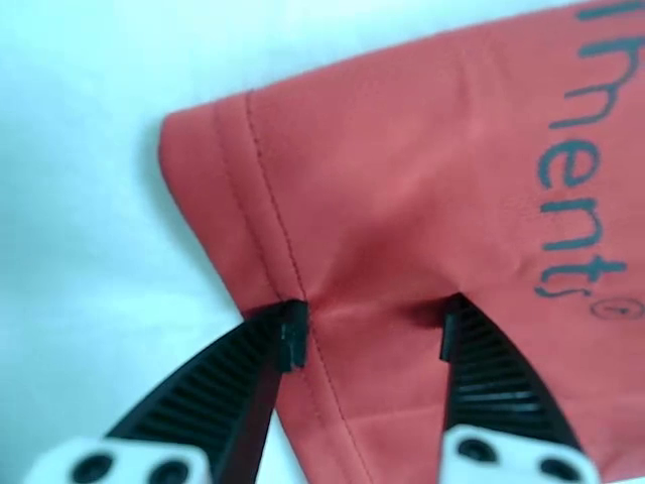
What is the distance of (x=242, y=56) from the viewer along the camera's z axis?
0.11 m

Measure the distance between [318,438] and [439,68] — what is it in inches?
5.09

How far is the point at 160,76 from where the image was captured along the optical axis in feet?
0.36

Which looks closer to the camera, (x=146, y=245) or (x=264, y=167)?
(x=264, y=167)

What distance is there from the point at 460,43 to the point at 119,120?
8.2 centimetres

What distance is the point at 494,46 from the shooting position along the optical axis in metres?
0.09

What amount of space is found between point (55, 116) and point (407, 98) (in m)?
0.09

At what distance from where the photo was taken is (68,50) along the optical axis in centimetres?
10.6

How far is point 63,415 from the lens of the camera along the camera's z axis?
0.17m

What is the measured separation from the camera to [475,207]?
10.5 centimetres

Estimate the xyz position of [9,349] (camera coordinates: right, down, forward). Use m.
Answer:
(-0.103, 0.035, 0.150)

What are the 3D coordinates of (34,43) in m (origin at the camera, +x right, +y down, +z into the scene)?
(-0.067, -0.046, 0.105)

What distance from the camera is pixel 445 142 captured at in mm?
98

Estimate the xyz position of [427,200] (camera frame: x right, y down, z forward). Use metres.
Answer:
(0.024, -0.010, 0.104)

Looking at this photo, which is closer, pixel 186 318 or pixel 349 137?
pixel 349 137

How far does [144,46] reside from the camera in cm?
10.6

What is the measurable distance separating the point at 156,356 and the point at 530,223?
0.12 metres

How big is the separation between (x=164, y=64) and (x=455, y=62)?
0.217 ft

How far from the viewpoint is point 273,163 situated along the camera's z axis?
0.332 feet

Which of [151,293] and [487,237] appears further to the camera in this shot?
[151,293]

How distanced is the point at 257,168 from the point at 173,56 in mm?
34
